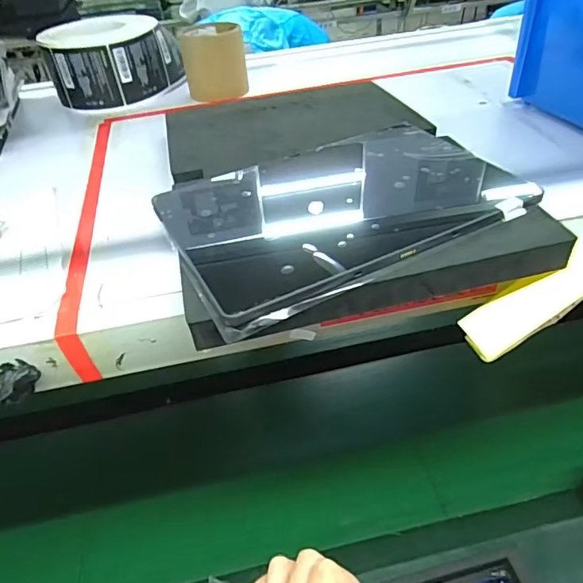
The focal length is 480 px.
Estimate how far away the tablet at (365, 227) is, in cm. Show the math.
Opposite edges: (192, 321), (543, 194)
Actual size ≈ 29.0 cm
Size in pixels = sqrt((543 - 192)^2 + (321 - 194)^2) = 373 px
Depth = focal length * actual size / size in pixels = 480 * 29.0 / 373 = 37.3 cm
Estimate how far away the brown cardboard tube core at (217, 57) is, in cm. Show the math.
Opposite edges: (214, 23), (214, 102)
Actual size ≈ 11.4 cm
Size in pixels = 102 - 23 = 79 px
Depth = focal length * actual size / size in pixels = 480 * 11.4 / 79 = 69.3 cm
